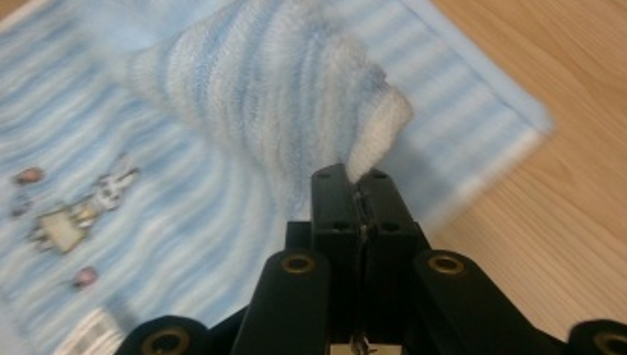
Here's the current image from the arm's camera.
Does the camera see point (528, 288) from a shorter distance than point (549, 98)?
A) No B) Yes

B

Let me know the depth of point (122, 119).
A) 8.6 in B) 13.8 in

A

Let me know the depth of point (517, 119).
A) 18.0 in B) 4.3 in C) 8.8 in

C

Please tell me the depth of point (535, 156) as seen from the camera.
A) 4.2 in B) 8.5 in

B

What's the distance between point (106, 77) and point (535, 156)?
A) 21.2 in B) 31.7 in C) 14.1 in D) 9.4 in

D

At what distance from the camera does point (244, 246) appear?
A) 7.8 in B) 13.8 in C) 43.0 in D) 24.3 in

A

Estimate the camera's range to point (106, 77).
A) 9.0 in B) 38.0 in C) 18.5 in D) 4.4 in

A

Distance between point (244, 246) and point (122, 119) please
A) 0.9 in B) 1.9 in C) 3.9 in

C

